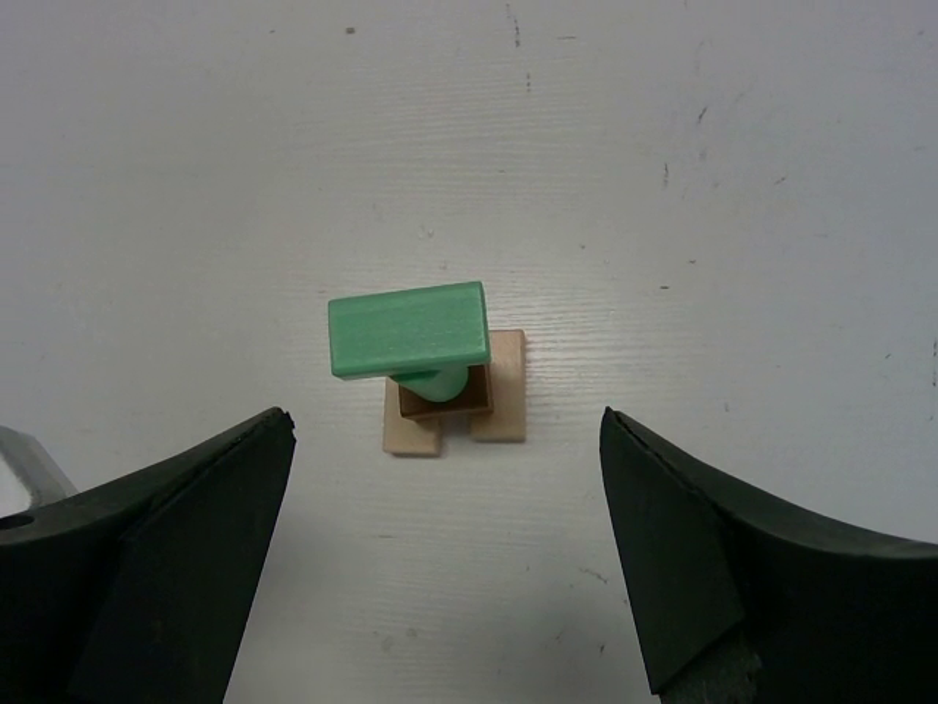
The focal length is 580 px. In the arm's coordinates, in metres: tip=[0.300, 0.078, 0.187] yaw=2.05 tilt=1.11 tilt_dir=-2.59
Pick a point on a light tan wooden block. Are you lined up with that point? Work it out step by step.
Light tan wooden block: pixel (506, 424)
Going straight down, the gripper lands at: (503, 459)
Offset right in the picture ≈ 0.003 m
Offset up in the picture ≈ 0.018 m
Picture right, in the arm's axes = (cos(yaw), sin(yaw)) = (cos(2.05), sin(2.05)) = (-0.461, 0.887)
Picture up, in the arm's axes = (-sin(yaw), cos(yaw)) = (-0.887, -0.461)
Move = offset right × picture right + offset up × picture up = 0.003 × (-0.461, 0.887) + 0.018 × (-0.887, -0.461) = (-0.017, -0.006) m
Goal = tip + move = (0.300, 0.078) + (-0.017, -0.006) = (0.283, 0.072) m
Distance to move = √((-0.017)² + (-0.006)²) = 0.018 m
Lined up (within 0.02 m)? 0.018 < 0.02, so yes
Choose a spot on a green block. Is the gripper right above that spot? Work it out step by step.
Green block: pixel (415, 330)
Going straight down, the gripper lands at: (503, 459)
Offset right in the picture ≈ -0.022 m
Offset up in the picture ≈ 0.041 m
Picture right, in the arm's axes = (cos(yaw), sin(yaw)) = (cos(2.05), sin(2.05)) = (-0.461, 0.887)
Picture up, in the arm's axes = (-sin(yaw), cos(yaw)) = (-0.887, -0.461)
Move = offset right × picture right + offset up × picture up = -0.022 × (-0.461, 0.887) + 0.041 × (-0.887, -0.461) = (-0.026, -0.038) m
Goal = tip + move = (0.300, 0.078) + (-0.026, -0.038) = (0.274, 0.040) m
Distance to move = √((-0.026)² + (-0.038)²) = 0.046 m
Lined up (within 0.02 m)? 0.046 ≥ 0.02, so no
